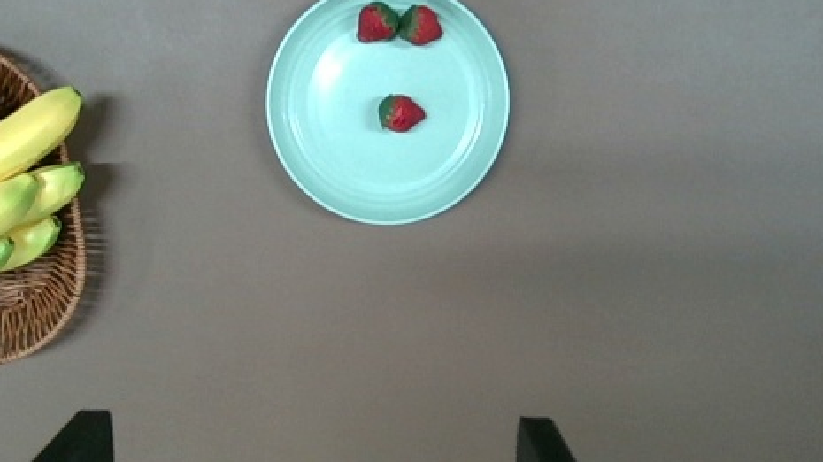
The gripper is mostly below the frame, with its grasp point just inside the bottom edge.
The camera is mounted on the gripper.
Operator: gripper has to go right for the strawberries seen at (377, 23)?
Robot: Yes
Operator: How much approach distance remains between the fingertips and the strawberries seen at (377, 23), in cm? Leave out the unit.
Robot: 39.4
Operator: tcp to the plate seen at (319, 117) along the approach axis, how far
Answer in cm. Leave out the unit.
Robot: 42.8
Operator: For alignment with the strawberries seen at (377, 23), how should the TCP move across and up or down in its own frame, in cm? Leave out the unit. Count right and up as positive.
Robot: [2.4, 16.5]
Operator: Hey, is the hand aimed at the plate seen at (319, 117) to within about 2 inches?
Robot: No
